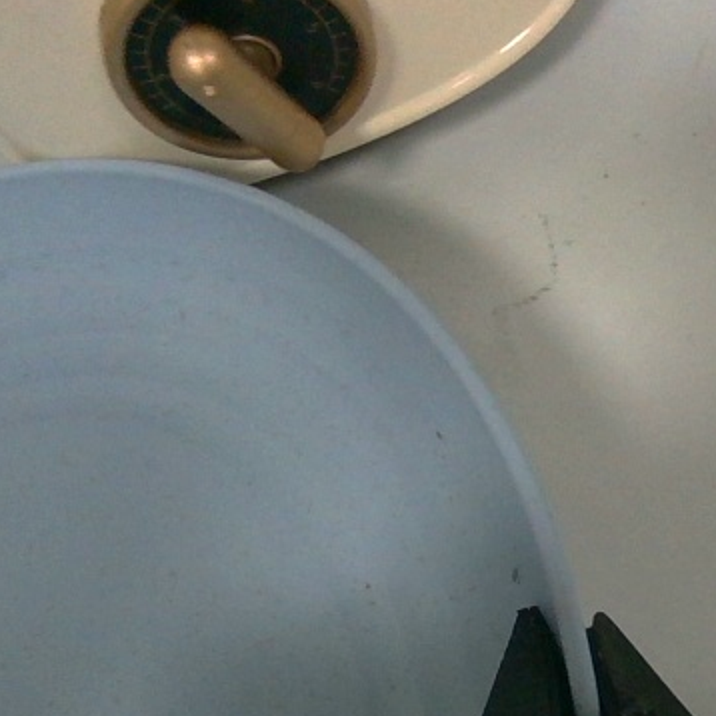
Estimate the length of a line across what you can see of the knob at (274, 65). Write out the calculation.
Real size ≈ 4.0 cm
Edges: (107, 65), (373, 65)
Apparent size = 373 − 107 = 266 px
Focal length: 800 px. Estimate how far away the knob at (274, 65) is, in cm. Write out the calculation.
Distance from the camera = focal length × real size ÷ apparent size = 800 × 4.0 ÷ 266 = 12.0 cm
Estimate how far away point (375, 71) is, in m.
0.130
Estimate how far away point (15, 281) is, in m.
0.146
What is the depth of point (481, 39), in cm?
13.6
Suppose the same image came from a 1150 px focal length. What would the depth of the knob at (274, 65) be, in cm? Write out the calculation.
Distance from the camera = focal length × real size ÷ apparent size = 1150 × 4.0 ÷ 266 = 17.3 cm
